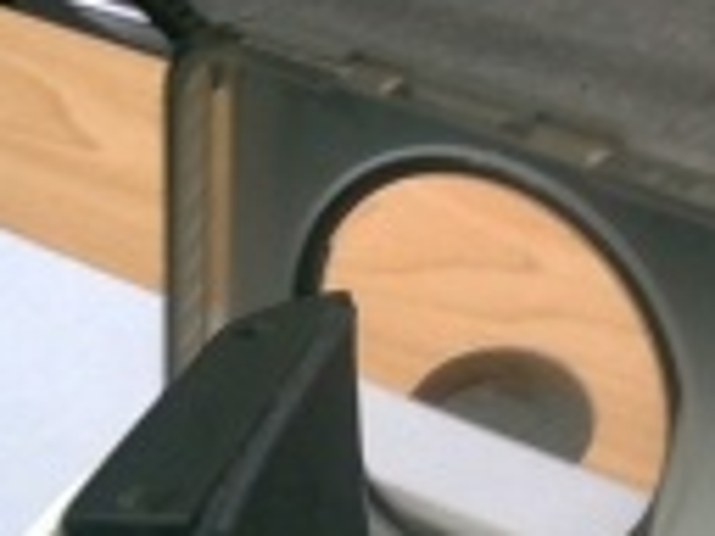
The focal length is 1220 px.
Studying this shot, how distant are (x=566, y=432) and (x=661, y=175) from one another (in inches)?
8.12

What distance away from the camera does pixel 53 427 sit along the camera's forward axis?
31.1 centimetres

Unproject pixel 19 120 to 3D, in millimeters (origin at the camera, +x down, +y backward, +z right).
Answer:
(-49, -436, -108)

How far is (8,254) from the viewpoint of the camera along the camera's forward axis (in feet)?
1.17

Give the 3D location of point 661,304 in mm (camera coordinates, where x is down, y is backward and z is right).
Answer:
(4, -115, 30)

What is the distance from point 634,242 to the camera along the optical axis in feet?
0.38

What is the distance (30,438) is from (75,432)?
0.01 m

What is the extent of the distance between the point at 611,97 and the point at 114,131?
104.1 cm

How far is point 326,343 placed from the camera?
0.09 m

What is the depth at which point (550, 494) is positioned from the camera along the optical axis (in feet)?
0.88

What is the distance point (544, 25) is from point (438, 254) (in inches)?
47.04

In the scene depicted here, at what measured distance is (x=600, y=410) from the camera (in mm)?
310

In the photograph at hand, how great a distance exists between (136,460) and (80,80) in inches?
15.16

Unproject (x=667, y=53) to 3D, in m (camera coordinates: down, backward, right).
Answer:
(-0.259, -1.429, 0.373)

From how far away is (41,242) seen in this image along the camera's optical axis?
0.39m

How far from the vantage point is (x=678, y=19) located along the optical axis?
1472 mm

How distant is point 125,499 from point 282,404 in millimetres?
14

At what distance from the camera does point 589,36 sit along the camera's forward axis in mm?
1473
